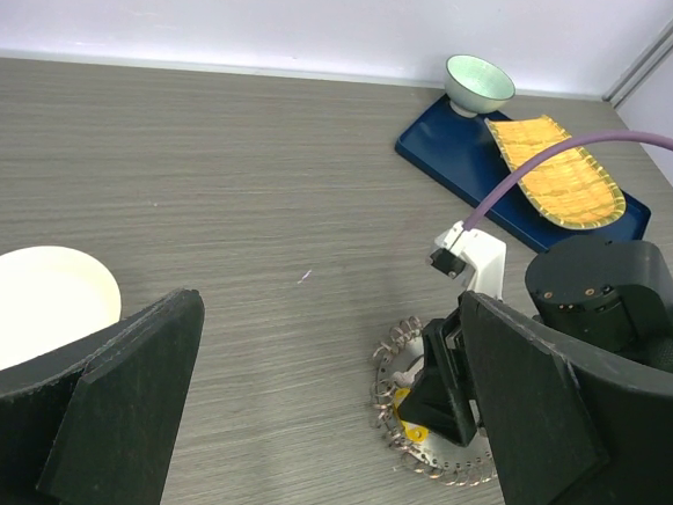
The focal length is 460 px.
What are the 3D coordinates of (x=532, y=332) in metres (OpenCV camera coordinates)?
(0.045, 0.018, 0.103)

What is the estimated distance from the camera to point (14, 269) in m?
0.347

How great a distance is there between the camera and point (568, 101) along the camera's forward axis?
32.14 inches

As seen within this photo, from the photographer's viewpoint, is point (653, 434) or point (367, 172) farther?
point (367, 172)

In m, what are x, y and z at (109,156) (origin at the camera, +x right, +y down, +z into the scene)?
(-0.248, -0.105, 0.496)

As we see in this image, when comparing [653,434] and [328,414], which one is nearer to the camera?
[653,434]

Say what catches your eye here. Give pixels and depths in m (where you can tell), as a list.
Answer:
- keyring (410,429)
- white round dish (39,302): 0.352 m

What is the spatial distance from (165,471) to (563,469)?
96mm

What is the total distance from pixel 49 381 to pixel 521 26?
2.695 ft

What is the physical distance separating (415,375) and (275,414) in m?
0.140

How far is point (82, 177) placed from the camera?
473mm

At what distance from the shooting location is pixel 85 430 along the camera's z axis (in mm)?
81

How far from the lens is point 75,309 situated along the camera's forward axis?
1.163 feet

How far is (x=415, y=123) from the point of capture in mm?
645

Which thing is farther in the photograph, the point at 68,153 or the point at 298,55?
the point at 298,55

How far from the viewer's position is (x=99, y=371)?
0.086m

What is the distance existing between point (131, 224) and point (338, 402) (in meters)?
0.270

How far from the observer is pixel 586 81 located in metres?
0.850
